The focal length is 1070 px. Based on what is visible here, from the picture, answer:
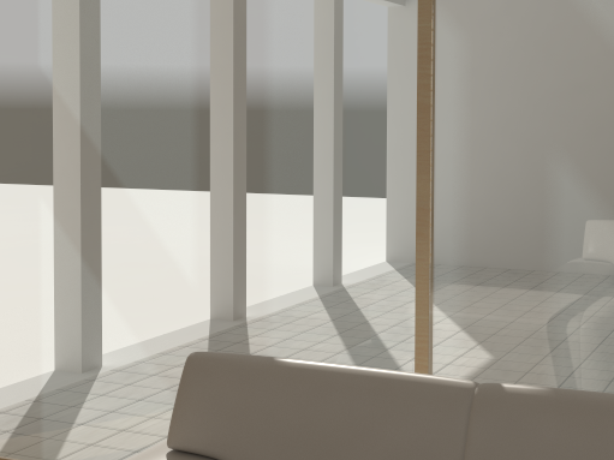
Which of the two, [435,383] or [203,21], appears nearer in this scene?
[435,383]

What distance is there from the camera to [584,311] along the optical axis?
3424mm

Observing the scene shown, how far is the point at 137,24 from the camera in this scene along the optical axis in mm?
4096

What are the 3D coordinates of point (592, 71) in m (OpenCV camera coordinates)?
(0.91, -0.50, 3.34)

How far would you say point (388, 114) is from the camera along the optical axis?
368 cm

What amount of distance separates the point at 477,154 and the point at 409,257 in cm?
44

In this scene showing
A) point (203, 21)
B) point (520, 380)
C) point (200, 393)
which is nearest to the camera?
point (200, 393)

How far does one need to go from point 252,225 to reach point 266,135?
34 cm

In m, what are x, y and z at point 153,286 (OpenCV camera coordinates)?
(-0.59, 0.22, 4.18)

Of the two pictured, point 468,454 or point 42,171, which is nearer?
point 468,454

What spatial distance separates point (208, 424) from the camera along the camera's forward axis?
9.97 feet

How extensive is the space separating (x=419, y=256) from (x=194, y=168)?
0.96 metres

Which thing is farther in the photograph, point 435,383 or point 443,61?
point 443,61

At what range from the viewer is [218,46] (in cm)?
395

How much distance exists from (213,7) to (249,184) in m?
0.67

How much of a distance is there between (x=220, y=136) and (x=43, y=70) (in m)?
0.86

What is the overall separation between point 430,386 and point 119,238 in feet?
5.89

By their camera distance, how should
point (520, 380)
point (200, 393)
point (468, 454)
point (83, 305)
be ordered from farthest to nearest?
point (83, 305)
point (520, 380)
point (200, 393)
point (468, 454)

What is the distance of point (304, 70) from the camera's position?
3.81m

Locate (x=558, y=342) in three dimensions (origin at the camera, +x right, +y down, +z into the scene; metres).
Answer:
(0.82, 0.37, 3.47)

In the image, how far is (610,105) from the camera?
10.9ft

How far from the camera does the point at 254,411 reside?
2.99m

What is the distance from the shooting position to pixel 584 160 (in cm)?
338
